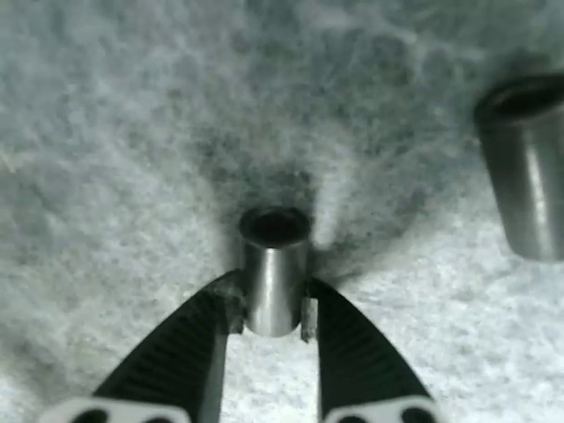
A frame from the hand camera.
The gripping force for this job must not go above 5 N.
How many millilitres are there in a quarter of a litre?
There are 250 millilitres in a quarter of a litre.
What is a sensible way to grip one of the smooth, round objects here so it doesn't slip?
Squeeze its sides evenly and firmly
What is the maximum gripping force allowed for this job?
5 N
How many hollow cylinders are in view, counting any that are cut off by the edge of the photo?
Two
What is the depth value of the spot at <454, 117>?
around 8.0 centimetres
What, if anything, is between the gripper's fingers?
A short, shiny metal tube is between the gripper's fingers.
